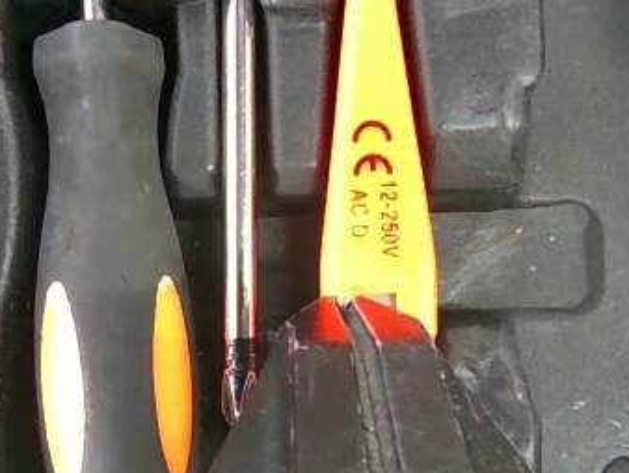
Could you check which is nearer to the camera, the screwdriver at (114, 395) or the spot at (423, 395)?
The spot at (423, 395)
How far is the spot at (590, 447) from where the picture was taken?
About 12.2 centimetres
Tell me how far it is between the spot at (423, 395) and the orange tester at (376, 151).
About 4.8 centimetres
